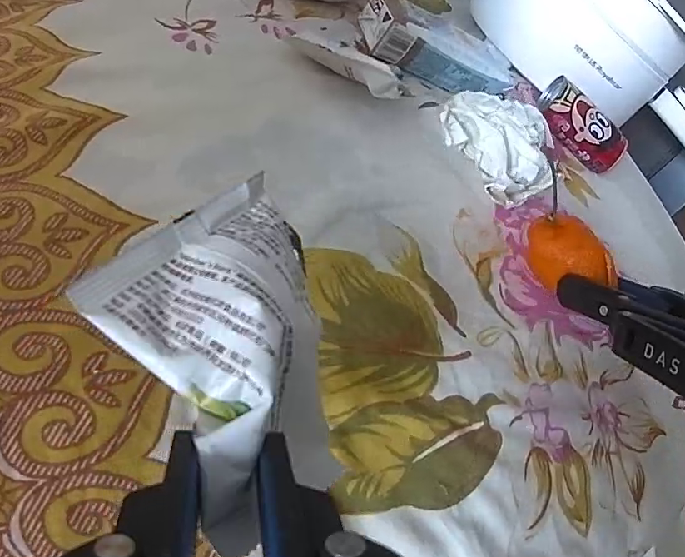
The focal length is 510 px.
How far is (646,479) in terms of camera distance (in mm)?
264

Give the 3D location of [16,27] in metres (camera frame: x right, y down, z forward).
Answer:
(-0.165, -0.142, 0.211)

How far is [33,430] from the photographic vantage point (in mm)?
131

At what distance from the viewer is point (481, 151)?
28.2cm

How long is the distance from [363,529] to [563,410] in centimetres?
14.6

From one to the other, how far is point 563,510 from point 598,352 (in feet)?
0.36

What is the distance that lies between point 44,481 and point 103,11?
258 millimetres

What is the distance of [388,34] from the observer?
1.037ft

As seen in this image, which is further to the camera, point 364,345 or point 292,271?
point 364,345

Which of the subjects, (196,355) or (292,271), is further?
(292,271)

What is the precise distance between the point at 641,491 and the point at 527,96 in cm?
36.2

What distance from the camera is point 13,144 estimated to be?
177 millimetres

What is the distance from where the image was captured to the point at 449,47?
13.09 inches

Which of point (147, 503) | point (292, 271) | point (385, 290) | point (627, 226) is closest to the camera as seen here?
point (147, 503)

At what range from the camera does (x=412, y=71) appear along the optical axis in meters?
0.35

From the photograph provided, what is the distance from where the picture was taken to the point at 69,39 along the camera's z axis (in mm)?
224

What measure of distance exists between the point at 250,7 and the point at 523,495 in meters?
0.34

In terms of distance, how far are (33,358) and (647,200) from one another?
604mm

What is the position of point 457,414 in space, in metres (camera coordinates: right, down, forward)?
(0.053, 0.059, 0.220)

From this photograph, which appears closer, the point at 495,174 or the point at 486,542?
the point at 486,542

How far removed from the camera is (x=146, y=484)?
142 mm

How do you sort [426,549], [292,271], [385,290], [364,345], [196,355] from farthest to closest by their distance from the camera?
[385,290] → [364,345] → [426,549] → [292,271] → [196,355]

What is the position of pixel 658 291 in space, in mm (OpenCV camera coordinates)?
(184, 3, 254)
